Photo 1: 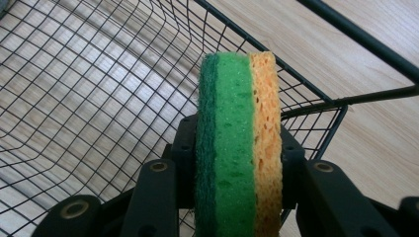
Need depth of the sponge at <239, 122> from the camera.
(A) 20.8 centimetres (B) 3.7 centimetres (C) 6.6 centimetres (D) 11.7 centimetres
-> (C) 6.6 centimetres
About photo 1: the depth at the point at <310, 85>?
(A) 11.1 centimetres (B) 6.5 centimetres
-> (A) 11.1 centimetres
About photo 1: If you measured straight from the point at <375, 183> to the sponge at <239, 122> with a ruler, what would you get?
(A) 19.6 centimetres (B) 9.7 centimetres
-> (A) 19.6 centimetres
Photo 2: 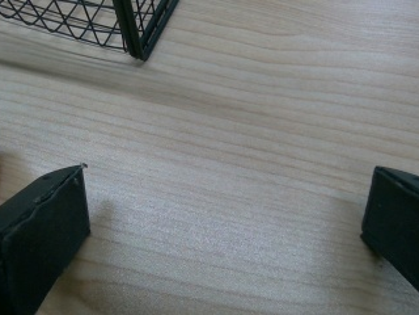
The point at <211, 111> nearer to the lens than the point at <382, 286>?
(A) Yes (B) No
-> (B) No
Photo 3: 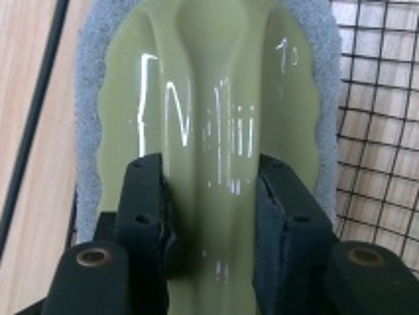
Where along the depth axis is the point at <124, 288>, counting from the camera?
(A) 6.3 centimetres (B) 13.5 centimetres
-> (A) 6.3 centimetres
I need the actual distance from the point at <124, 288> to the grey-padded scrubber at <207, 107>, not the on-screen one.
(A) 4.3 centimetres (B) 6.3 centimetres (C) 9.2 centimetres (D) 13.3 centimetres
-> (A) 4.3 centimetres
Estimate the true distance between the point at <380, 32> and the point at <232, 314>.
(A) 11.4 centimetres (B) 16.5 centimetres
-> (B) 16.5 centimetres
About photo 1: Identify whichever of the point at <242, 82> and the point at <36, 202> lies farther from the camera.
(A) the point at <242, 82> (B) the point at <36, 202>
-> (B) the point at <36, 202>
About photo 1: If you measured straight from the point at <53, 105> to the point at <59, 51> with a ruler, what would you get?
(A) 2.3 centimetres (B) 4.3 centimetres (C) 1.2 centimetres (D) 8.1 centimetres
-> (B) 4.3 centimetres
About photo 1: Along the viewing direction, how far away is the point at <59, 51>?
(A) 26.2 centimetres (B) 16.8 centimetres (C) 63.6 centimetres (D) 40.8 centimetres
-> (B) 16.8 centimetres
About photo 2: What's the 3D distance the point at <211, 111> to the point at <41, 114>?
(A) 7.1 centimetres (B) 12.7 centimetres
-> (A) 7.1 centimetres
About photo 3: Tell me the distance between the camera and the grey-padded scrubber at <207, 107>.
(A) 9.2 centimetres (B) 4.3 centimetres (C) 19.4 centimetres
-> (A) 9.2 centimetres
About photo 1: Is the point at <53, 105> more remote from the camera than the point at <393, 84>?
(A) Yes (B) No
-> (B) No
